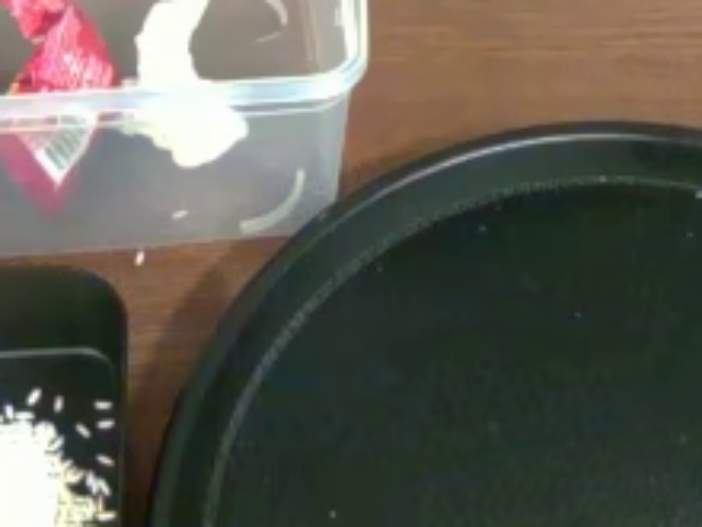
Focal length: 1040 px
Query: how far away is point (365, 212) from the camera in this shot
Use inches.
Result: 16.1
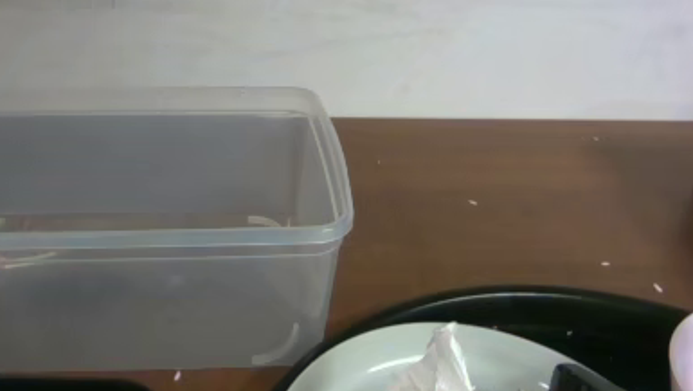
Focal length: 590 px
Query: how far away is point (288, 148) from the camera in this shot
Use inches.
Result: 16.8
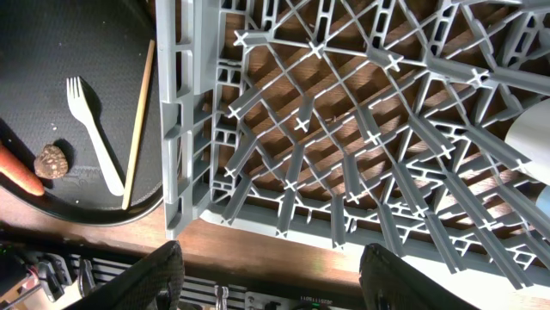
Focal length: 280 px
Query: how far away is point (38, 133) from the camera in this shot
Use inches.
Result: 14.9
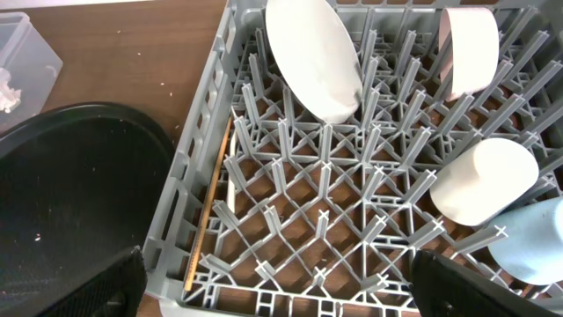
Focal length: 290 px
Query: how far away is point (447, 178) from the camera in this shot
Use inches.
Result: 12.4
